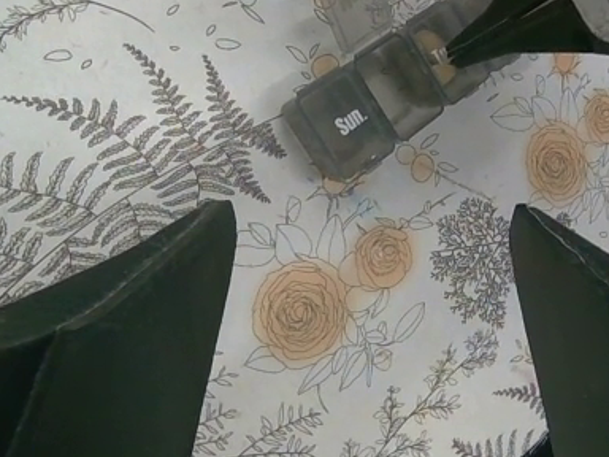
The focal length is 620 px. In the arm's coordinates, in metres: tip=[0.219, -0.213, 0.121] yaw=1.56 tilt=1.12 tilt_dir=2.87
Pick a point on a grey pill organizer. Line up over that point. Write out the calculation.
Grey pill organizer: at (367, 107)
Spot straight below the gripper: (249, 232)
Gap right in the picture ≈ 0.035 m
Gap up in the picture ≈ 0.048 m
Picture right, in the arm's axes = (cos(yaw), sin(yaw)) = (cos(1.56), sin(1.56)) = (0.011, 1.000)
Picture up, in the arm's axes = (-sin(yaw), cos(yaw)) = (-1.000, 0.011)
Move = gap right × picture right + gap up × picture up = 0.035 × (0.011, 1.000) + 0.048 × (-1.000, 0.011) = (-0.048, 0.036) m
Goal = tip + move = (0.219, -0.213) + (-0.048, 0.036) = (0.171, -0.177) m
Length of the move = √((-0.048)² + 0.036²) = 0.060 m
Lined up before moving (within 0.02 m)? 0.060 ≥ 0.02, so no
